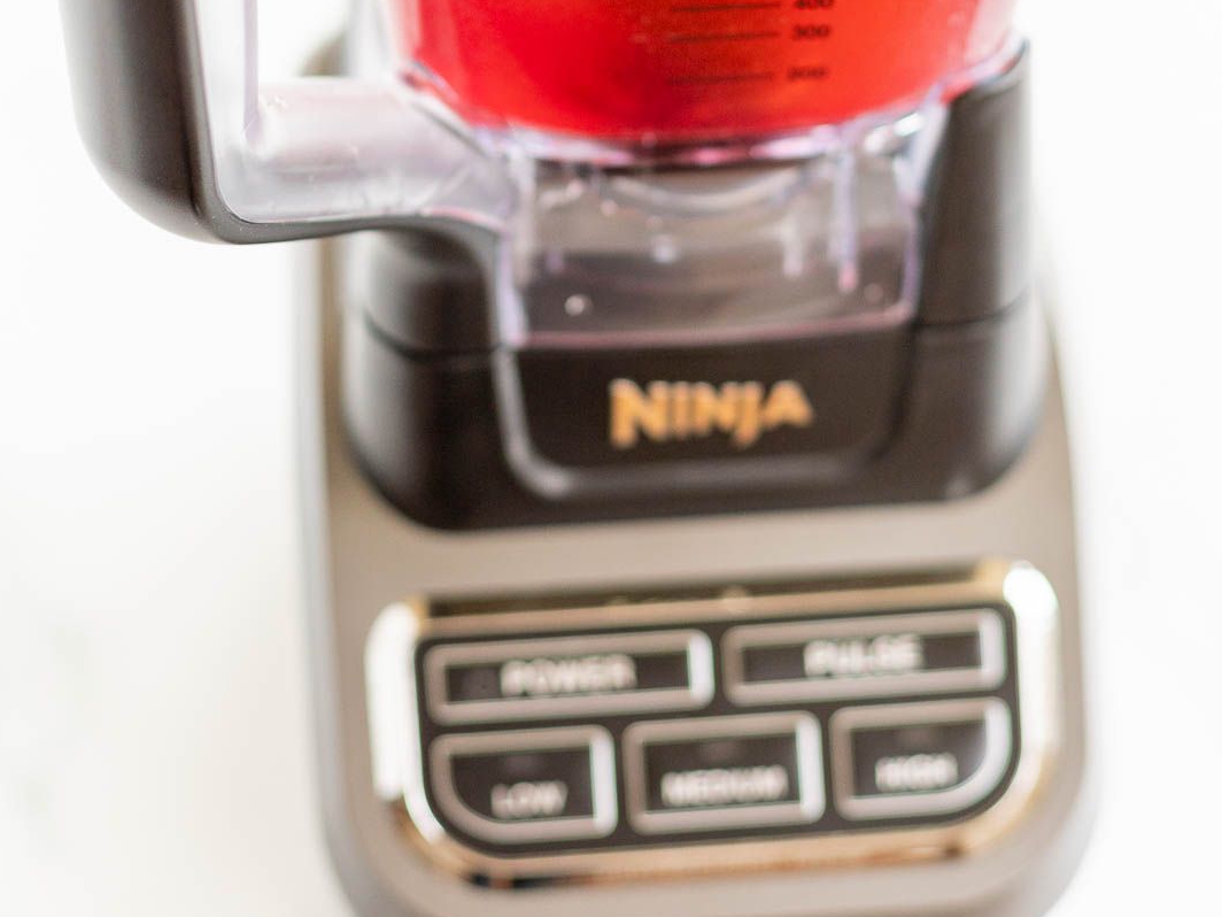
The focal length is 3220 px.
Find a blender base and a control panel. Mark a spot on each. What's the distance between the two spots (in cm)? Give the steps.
Blender base: at (668, 826), depth ≈ 73.0 cm
Control panel: at (716, 725), depth ≈ 73.4 cm
Offset in the image plane ≈ 2.5 cm
Depth offset = 73.4 - 73.0 = 0.4 cm
Distance = √(offset in the image plane² + depth offset²) = √(2.5² + 0.4²) = 2.5 cm
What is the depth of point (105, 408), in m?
0.842
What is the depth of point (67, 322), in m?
0.859
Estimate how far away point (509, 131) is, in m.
0.725
